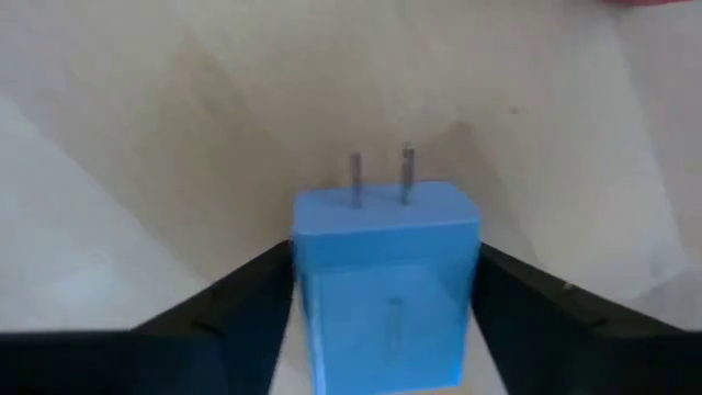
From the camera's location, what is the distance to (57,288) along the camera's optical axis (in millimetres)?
110

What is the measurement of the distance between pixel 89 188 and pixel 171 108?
0.034 metres

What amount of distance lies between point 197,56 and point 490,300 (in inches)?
3.77

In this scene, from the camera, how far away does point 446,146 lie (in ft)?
0.343

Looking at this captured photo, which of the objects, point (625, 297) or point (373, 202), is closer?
point (373, 202)

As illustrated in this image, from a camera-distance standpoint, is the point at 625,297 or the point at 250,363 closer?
the point at 250,363

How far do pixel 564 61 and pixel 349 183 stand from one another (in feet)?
0.228

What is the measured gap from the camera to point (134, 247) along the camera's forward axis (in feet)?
0.351

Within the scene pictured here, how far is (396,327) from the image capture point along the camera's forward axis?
3.59 inches

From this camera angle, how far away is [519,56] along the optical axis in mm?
97

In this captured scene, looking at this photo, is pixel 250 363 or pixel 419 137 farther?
pixel 419 137

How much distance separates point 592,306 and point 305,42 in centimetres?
8.6

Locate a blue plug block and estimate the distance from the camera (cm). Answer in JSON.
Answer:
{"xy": [386, 275], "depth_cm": 8.6}

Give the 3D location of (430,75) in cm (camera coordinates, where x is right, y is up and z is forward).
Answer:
(2.2, 3.3, 9.7)

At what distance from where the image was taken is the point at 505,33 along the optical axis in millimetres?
94

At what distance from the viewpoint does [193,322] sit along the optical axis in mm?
60

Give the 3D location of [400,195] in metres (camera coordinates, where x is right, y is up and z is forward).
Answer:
(0.014, 0.000, 0.096)

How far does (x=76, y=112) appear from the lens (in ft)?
0.300
